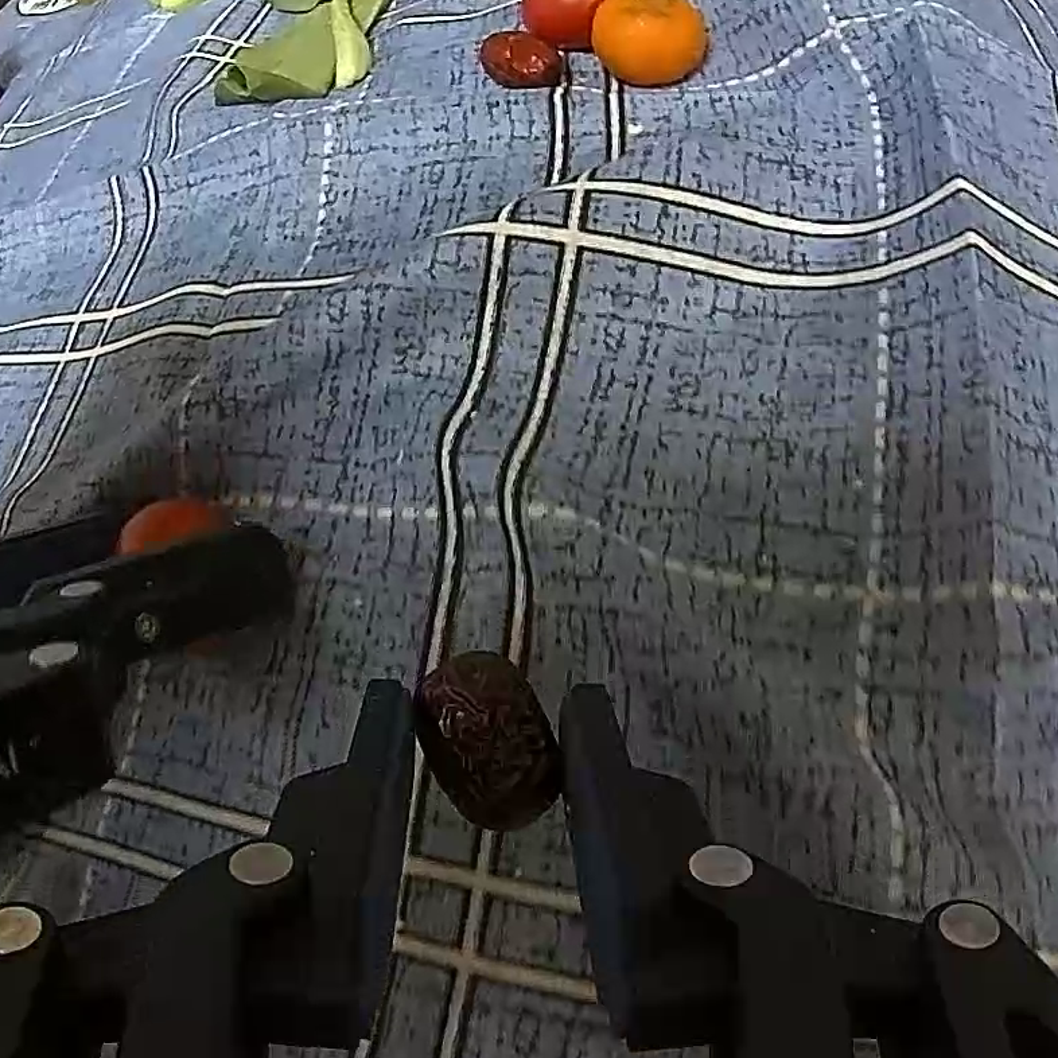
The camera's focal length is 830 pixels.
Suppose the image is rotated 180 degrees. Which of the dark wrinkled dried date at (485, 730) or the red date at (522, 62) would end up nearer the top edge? the dark wrinkled dried date
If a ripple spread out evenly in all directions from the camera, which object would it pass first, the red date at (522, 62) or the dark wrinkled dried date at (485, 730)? the dark wrinkled dried date
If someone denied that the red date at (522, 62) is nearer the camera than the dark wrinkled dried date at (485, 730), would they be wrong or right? right
